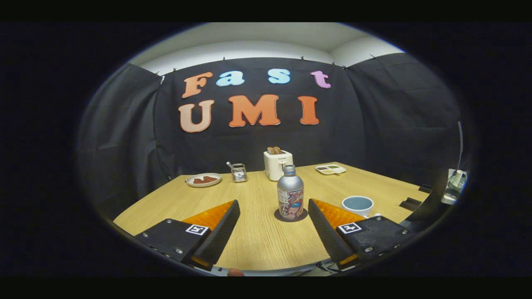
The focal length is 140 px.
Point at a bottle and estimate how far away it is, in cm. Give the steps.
Pixel: (290, 193)
Endpoints: (277, 192), (304, 192)
Apparent span = 304 - 277 = 27 px
Real span ≈ 6.6 cm
Depth = focal length * real span / apparent span = 140 * 6.6 / 27 = 34.2 cm
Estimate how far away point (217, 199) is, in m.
0.47
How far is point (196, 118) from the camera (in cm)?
84.1
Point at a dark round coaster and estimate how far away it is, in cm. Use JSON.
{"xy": [279, 217], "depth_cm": 33.8}
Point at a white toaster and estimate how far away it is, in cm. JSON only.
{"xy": [277, 164], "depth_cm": 63.5}
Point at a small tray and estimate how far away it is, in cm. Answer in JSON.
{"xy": [330, 169], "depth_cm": 73.9}
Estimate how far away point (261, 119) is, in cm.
88.2
